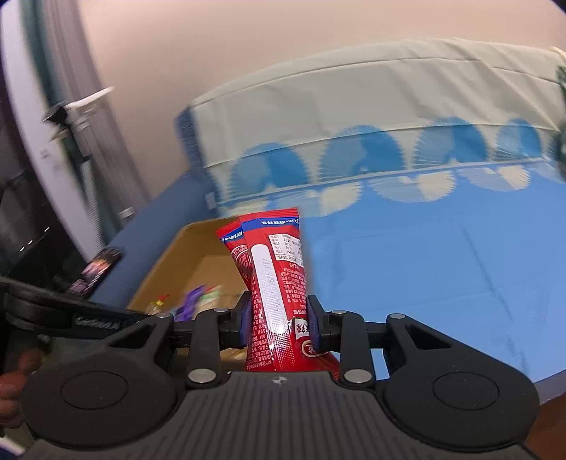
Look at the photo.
Prompt: checking depth order, the box at (169, 262) or the spot at (353, 319) nearer the camera? Reply in plain English.
Response: The spot at (353, 319) is nearer.

Prompt: Please give distance of the box at (169, 262) from the spot at (295, 190). Reply in plain English.
Response: Estimated: 18.2 inches.

Prompt: distance from camera to the spot at (342, 243)? Reply in plain English.
Response: 24.0 inches.

Prompt: How much distance separates the camera from the spot at (126, 40)? Reply in plain English.
Response: 29.9 inches, roughly.

Prompt: What's the distance from my viewpoint to the spot at (486, 314)? Reply in plain English.
Response: Close to 13.0 inches.

Prompt: Find the real distance, not the image one, between the spot at (121, 76) and the spot at (486, 314). Reply in plain English.
Response: Roughly 57.7 inches in a straight line.

Prompt: i need the depth for the spot at (295, 190)
Reply in plain English.
Response: Somewhere near 33.2 inches.

